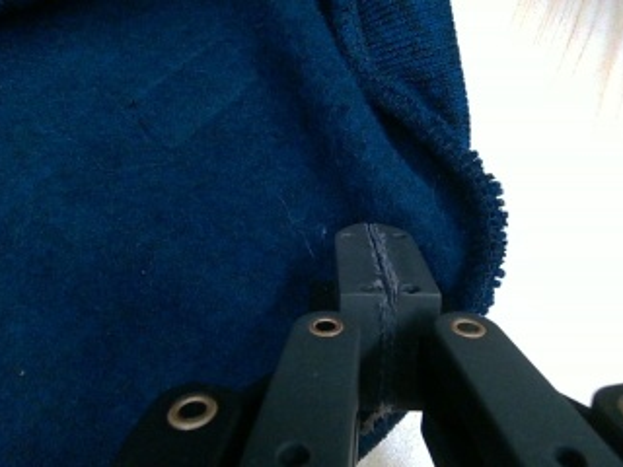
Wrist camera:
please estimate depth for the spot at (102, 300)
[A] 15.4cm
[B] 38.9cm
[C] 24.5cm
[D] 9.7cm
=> D
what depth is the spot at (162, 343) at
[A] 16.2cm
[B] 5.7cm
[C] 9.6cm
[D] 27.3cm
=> C
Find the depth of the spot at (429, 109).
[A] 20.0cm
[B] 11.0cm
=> B
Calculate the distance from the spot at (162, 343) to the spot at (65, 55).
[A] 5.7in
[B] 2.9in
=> B
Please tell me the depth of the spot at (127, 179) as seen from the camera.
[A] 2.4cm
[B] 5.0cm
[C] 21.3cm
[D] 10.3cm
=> D
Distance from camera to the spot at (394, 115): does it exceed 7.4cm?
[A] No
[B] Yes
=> B
